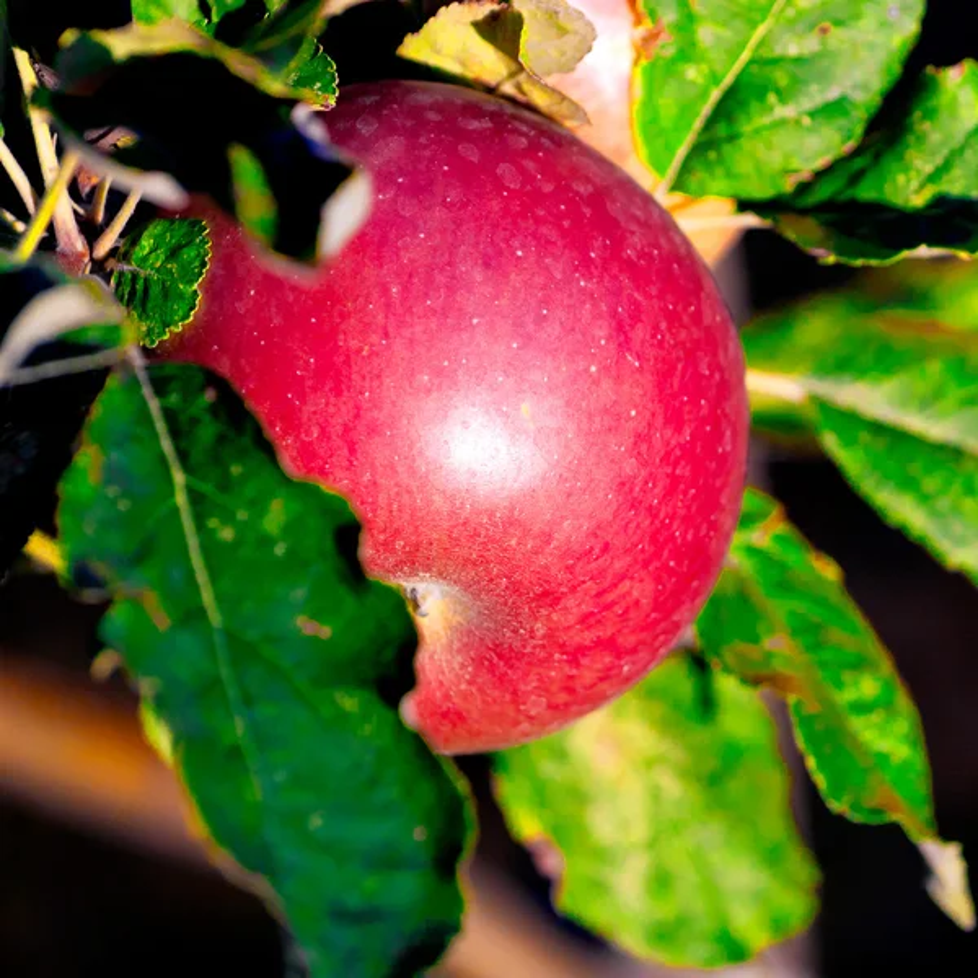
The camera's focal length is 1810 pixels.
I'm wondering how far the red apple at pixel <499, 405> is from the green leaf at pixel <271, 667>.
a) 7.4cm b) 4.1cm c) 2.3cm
b
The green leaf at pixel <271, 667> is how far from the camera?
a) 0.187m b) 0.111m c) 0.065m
a
